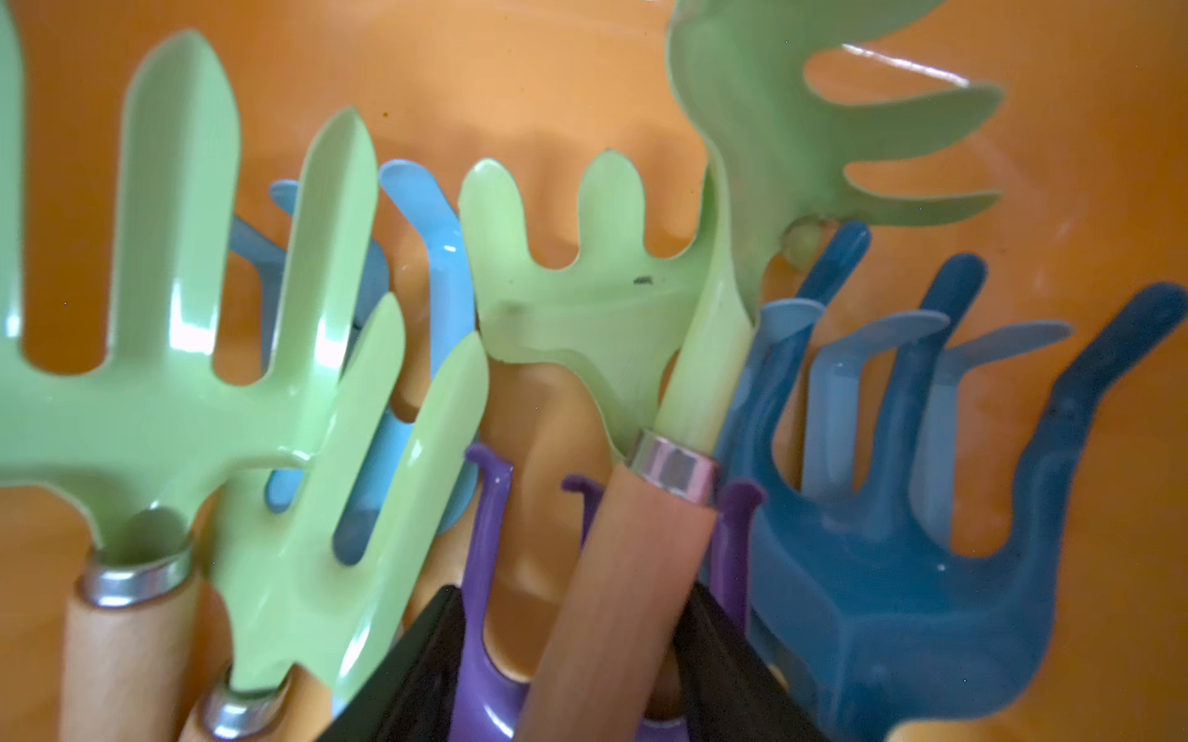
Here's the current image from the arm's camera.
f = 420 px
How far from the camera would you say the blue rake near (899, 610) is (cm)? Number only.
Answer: 9.7
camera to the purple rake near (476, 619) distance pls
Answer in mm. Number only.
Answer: 104
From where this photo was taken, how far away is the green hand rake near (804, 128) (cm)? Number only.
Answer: 9.0
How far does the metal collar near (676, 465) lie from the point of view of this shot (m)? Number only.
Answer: 0.073
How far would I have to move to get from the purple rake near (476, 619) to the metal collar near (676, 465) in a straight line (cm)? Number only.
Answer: 6.7
